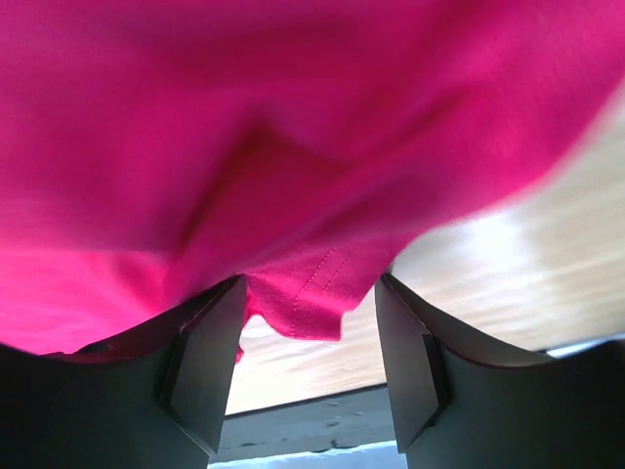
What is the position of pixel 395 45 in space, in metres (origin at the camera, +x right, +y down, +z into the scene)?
(0.018, -0.041, 0.082)

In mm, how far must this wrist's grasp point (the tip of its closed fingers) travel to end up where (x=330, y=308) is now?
14

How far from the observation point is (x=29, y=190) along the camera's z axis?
0.369 feet

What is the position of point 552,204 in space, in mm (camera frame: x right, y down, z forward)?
(72, -9, 114)

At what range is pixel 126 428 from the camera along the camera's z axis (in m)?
0.062

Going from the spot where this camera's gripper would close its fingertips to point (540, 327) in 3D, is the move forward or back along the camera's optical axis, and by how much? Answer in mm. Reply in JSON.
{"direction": "forward", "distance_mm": 25}

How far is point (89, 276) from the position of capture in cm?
14.7

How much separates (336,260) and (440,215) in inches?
1.46

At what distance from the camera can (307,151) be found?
0.346ft

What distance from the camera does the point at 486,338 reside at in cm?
8.4

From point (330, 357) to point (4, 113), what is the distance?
6.67 inches

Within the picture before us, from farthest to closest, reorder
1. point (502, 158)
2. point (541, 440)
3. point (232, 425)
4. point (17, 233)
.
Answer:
point (232, 425), point (17, 233), point (502, 158), point (541, 440)

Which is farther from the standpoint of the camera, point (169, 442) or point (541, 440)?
point (169, 442)

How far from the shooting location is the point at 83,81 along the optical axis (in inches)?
3.55

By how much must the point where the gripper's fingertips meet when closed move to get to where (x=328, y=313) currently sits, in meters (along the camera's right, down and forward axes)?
(0.008, 0.013, -0.002)

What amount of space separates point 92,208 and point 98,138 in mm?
27

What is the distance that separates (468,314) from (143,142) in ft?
0.470

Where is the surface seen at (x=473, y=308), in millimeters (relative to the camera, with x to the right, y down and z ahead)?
(68, 32, 162)

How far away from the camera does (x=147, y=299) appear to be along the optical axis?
6.04 inches

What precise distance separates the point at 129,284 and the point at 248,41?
107 mm

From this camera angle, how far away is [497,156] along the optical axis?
0.099m

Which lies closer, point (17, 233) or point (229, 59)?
point (229, 59)

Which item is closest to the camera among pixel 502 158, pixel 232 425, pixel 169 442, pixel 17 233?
pixel 169 442

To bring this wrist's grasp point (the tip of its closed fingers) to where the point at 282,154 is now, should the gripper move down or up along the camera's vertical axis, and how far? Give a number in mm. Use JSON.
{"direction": "up", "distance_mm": 40}

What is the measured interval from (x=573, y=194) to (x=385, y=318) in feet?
0.223

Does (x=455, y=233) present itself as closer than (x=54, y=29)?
No

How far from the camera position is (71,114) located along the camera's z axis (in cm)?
9.7
